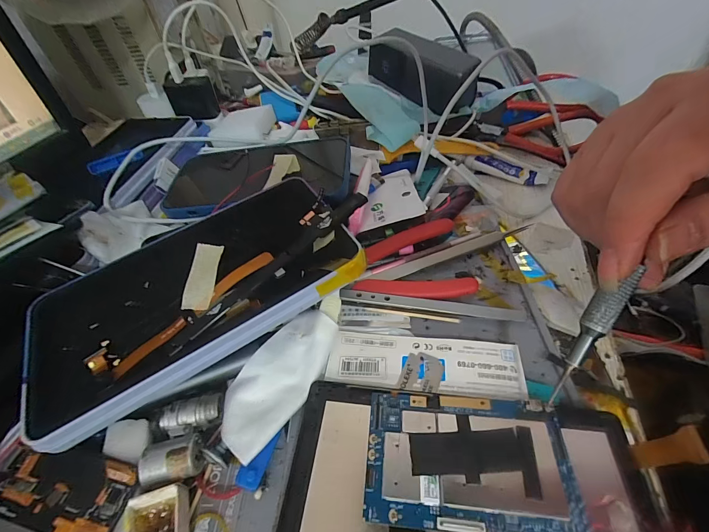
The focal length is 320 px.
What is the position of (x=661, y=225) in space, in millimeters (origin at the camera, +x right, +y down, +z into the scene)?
(119, -16, 126)

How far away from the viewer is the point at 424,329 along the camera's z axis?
0.221m

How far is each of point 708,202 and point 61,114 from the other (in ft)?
1.642

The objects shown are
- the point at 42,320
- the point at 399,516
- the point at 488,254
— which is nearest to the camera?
the point at 399,516

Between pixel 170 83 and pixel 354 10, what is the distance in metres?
0.323

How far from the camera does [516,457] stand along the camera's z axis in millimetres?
152

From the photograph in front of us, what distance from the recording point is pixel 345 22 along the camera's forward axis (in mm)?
542

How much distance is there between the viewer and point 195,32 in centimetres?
50.7

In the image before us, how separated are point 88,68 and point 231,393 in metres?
0.529

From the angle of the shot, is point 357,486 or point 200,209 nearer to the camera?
point 357,486

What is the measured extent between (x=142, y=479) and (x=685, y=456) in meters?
0.240

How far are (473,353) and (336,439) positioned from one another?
0.094 meters

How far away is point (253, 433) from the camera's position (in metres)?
0.172

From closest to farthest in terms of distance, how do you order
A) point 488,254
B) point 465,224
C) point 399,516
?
point 399,516, point 488,254, point 465,224

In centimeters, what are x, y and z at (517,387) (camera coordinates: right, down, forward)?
(9.1, 6.8, 18.0)

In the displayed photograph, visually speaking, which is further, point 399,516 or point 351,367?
point 351,367

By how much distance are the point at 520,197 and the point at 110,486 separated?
0.369 metres

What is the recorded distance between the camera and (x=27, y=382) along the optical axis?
0.547 feet

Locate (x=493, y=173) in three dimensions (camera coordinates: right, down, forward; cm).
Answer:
(14.8, -9.7, 34.4)

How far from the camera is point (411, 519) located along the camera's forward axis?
14.0 cm

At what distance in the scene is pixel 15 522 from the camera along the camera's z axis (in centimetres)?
14.8

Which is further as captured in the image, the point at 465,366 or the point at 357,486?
the point at 465,366

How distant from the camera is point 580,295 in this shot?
0.766ft
